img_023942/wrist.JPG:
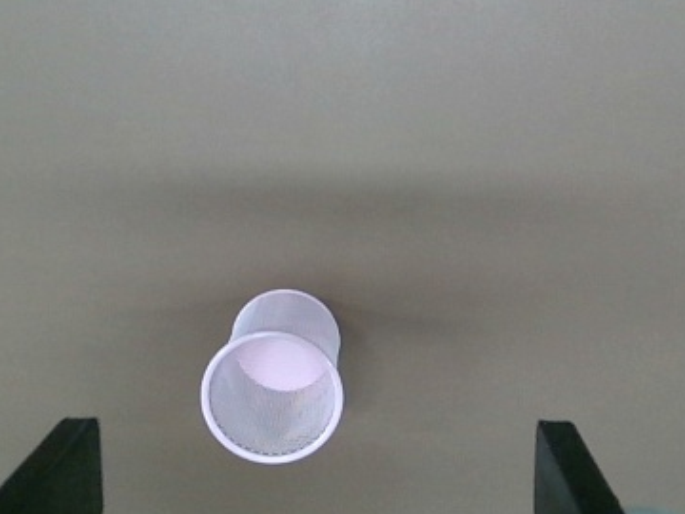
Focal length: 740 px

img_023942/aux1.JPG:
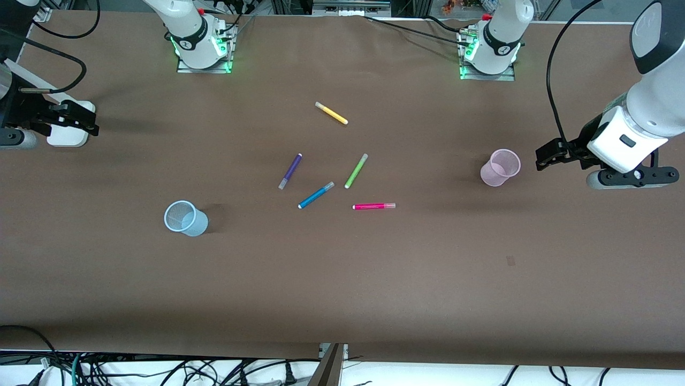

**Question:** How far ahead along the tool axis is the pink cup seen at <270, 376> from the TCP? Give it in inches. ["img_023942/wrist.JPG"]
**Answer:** 15.0 inches

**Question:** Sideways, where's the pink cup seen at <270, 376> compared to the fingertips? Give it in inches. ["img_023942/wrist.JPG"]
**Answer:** Left: 2.5 inches

